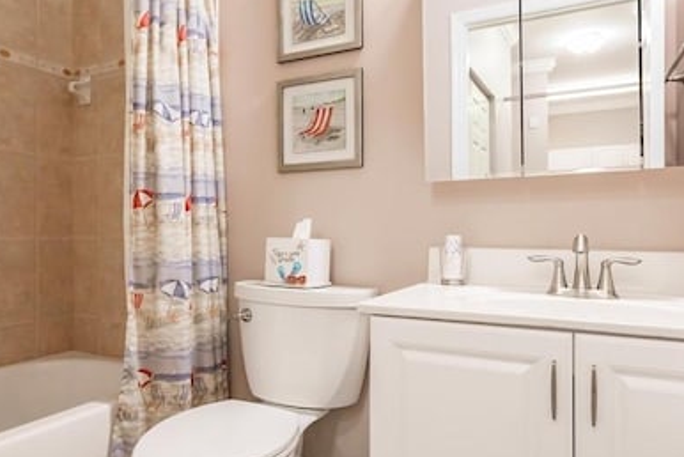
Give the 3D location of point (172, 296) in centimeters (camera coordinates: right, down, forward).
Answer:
(-55, 22, 158)

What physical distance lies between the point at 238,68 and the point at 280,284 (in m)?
0.84

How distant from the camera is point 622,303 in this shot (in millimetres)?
1168

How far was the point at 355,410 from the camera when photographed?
1660mm

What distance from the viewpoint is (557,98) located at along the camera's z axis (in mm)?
1395

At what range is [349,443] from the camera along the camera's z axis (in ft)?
5.51

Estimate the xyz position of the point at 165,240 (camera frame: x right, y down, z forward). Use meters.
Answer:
(-0.56, 0.04, 1.57)

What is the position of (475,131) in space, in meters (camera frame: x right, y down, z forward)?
(0.38, -0.28, 1.48)

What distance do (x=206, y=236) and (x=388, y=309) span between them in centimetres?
86

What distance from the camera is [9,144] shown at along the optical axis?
1950 mm

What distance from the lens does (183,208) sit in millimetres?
1608

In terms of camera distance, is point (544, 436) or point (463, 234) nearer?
point (544, 436)

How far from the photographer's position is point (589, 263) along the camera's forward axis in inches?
53.5

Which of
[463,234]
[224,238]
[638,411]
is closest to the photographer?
[638,411]

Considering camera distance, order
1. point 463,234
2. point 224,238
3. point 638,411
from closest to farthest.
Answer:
point 638,411, point 463,234, point 224,238

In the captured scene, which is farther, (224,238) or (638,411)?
(224,238)

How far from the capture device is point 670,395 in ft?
2.95

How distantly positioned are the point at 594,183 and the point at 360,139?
68cm

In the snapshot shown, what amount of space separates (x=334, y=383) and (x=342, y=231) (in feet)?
1.59

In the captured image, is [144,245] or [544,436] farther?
[144,245]

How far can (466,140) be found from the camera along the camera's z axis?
1.49 metres

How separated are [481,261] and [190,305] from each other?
0.92 metres

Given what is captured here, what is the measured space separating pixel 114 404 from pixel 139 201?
0.66 metres
